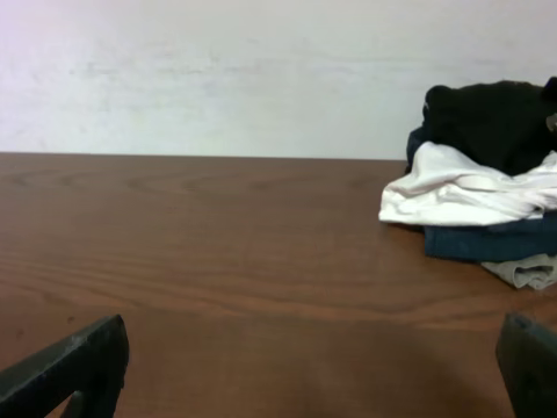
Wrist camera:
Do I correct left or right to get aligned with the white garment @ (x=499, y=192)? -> Right
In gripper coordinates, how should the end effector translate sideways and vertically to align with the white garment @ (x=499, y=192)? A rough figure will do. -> 18 cm right / 7 cm down
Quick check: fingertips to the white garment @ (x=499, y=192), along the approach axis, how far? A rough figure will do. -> 27 cm
